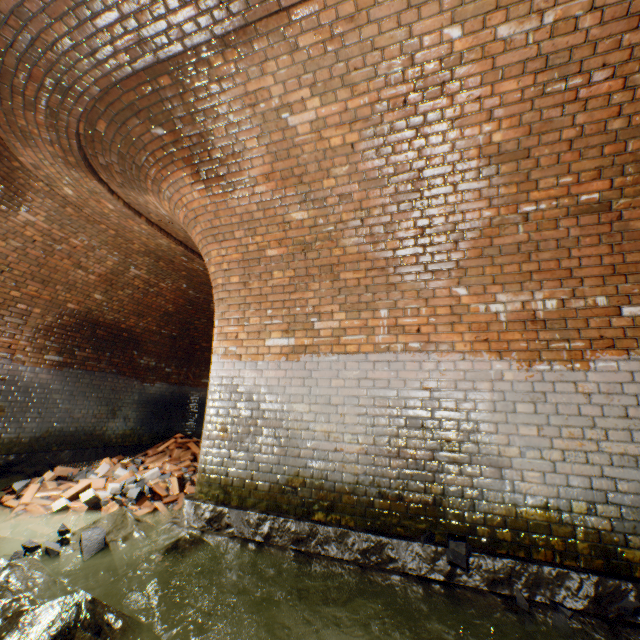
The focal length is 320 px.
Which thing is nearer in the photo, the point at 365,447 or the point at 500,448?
the point at 500,448

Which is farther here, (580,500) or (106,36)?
(106,36)

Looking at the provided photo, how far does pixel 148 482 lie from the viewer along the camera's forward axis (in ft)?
14.2

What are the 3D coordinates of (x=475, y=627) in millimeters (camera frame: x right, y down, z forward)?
(1074, 2125, 2211)

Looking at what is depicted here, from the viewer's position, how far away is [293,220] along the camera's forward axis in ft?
12.4

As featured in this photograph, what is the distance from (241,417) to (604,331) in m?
3.65

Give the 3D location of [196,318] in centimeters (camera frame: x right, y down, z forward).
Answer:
(-364, -4, 944)

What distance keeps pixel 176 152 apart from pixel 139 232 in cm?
272

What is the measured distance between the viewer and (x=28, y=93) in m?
3.33

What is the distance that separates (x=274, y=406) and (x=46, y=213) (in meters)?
5.18

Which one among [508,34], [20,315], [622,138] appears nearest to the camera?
[508,34]

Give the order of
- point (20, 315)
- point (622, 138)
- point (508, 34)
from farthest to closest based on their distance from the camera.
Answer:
point (20, 315) → point (622, 138) → point (508, 34)

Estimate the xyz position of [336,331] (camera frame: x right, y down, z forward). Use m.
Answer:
(0.18, 0.13, 3.59)

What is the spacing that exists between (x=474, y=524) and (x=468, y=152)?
332 centimetres

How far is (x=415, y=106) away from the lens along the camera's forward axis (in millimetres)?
2941

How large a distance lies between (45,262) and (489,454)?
25.0 ft

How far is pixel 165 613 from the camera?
2.34 m

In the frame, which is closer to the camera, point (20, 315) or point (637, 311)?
point (637, 311)

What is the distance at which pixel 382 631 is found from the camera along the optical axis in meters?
2.24

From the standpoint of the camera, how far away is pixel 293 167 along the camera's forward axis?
139 inches

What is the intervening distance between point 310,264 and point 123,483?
11.8ft

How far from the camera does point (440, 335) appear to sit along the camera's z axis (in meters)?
3.20

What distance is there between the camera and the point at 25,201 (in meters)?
5.03
